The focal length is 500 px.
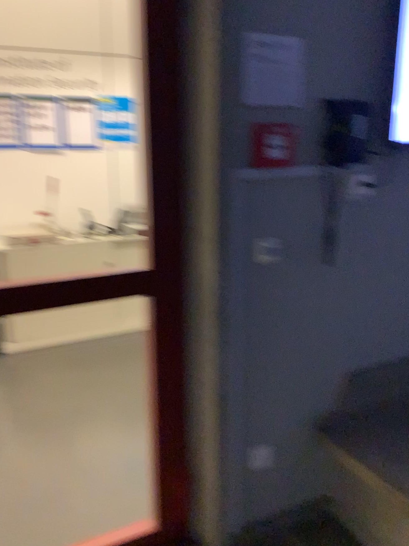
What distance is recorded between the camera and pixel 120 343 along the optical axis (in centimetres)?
365

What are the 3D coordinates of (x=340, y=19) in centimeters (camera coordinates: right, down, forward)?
(46, -85, 165)

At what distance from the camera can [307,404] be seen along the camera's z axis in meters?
2.00

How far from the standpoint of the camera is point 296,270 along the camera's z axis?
183 cm

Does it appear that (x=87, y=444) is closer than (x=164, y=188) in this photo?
No

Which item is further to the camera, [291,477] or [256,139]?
[291,477]

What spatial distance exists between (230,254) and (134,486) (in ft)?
3.87

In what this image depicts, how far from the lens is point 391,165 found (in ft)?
6.32

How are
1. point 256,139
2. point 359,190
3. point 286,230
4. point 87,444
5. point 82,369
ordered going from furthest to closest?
point 82,369 → point 87,444 → point 359,190 → point 286,230 → point 256,139

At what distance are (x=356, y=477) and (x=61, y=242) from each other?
2.87 metres

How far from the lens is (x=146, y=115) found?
1513mm

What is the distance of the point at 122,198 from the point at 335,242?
273 centimetres

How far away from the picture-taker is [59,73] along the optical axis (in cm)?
379

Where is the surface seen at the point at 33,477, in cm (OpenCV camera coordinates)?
(-77, 92, 225)

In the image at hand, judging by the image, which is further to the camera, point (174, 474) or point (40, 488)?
point (40, 488)

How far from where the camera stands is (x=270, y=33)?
1.54 metres

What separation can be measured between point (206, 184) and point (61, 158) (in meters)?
2.79

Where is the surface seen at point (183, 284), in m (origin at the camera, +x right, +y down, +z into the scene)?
(-0.07, 0.04, 1.64)

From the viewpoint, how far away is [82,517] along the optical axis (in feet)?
6.60

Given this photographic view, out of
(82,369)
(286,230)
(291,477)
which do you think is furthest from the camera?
(82,369)

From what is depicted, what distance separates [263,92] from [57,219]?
9.31 feet

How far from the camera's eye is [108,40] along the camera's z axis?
12.8ft

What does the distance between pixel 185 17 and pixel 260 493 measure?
1.75 meters
